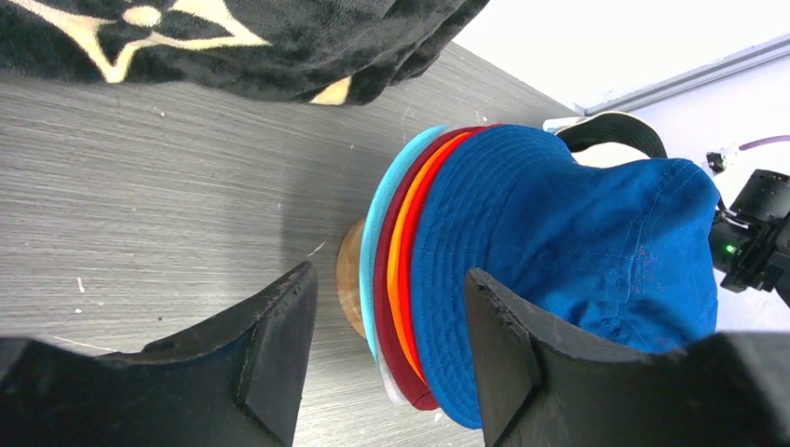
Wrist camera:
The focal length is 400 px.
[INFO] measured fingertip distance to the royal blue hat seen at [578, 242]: 5.0in
